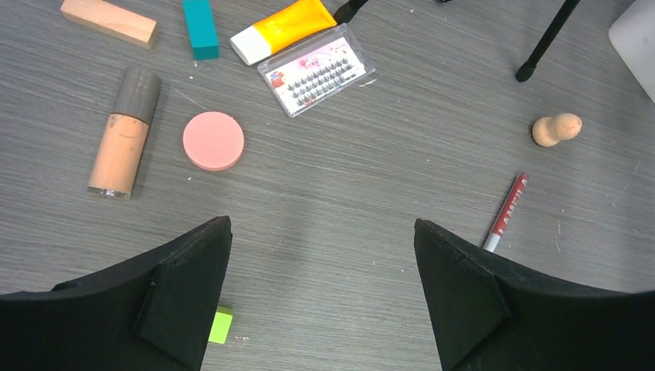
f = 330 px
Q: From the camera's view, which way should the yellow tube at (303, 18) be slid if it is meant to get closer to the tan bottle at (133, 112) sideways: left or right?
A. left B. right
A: A.
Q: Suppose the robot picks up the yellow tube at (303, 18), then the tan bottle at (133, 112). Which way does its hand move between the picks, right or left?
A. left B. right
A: A.
